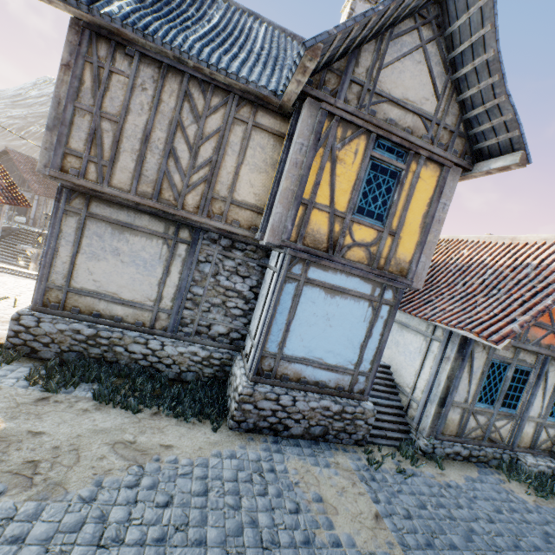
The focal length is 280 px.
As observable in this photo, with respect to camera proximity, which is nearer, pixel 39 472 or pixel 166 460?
pixel 39 472

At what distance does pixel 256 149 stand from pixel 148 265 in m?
3.74

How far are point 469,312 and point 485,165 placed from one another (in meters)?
3.48

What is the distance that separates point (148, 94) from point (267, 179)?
293 centimetres

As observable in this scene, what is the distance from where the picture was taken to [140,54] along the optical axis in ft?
18.3

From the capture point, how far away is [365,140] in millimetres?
5957

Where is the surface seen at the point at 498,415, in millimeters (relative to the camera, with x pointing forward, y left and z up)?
(7613, -6055, -3795)

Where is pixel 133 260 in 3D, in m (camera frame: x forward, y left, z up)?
(6.62, 3.43, 0.40)

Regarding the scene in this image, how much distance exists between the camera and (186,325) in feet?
23.4

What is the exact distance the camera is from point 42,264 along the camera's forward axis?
621 centimetres

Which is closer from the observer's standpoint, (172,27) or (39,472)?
(39,472)

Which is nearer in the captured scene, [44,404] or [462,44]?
[44,404]

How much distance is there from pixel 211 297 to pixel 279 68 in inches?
234

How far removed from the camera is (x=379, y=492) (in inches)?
209

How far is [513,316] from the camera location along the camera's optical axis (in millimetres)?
5996

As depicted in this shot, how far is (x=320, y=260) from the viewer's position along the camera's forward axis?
5973 mm

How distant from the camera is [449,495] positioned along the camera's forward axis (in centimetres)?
583

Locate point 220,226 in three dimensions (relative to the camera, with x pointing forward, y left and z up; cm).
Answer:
(634, 130, 116)

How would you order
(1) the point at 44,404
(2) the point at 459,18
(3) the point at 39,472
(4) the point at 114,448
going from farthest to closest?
(2) the point at 459,18, (1) the point at 44,404, (4) the point at 114,448, (3) the point at 39,472

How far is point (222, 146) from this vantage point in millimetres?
6125

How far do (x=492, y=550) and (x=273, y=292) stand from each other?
589 cm

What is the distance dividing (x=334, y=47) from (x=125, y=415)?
306 inches

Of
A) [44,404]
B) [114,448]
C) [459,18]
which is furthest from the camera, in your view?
[459,18]
